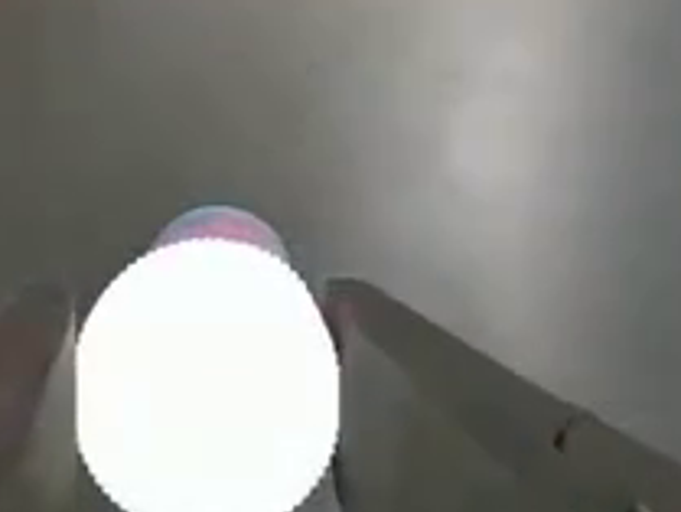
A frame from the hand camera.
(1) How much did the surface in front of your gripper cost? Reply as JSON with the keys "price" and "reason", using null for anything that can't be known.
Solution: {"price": null, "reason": "The photo can't show what the surface cost."}
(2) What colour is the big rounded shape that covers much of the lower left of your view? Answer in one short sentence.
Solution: It is plain white.
(3) How far does the camera sit from the spot at pixel 588,249? Tell me briefly.
Solution: 0.274 m, roughly.
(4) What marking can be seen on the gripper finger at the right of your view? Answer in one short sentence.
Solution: It has a small dark mark on it.
